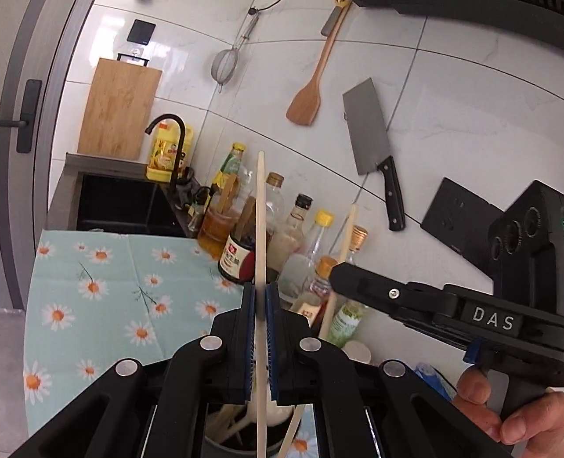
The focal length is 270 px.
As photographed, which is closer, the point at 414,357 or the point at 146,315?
the point at 414,357

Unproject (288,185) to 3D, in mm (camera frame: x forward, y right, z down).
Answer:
(634, 16, -103)

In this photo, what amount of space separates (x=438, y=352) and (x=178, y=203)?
2.758 feet

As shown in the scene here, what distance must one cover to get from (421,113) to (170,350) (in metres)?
0.57

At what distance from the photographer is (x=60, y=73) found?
586mm

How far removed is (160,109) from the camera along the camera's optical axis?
0.89 metres

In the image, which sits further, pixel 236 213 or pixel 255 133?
pixel 255 133

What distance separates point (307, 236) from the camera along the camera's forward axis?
510mm

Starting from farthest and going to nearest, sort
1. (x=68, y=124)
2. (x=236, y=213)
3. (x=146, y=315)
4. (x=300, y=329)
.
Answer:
1. (x=68, y=124)
2. (x=236, y=213)
3. (x=146, y=315)
4. (x=300, y=329)

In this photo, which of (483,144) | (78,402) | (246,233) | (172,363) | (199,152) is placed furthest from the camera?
(199,152)

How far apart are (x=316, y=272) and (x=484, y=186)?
0.30 m

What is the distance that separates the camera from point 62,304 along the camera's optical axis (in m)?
0.33

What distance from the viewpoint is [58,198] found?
57.2 cm

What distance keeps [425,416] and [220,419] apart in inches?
9.55

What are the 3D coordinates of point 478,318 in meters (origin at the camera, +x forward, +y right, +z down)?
(0.087, 0.083, 0.037)

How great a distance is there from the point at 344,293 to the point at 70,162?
3.461 ft

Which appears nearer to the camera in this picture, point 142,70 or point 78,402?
point 78,402

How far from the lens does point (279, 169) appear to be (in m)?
0.66

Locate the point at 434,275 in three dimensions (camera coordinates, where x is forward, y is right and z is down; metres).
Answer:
(0.375, 0.241, 0.073)

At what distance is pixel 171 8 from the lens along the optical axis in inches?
26.86

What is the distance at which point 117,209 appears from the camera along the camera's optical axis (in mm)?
907

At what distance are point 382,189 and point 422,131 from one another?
12.8cm

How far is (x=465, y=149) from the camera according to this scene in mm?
337
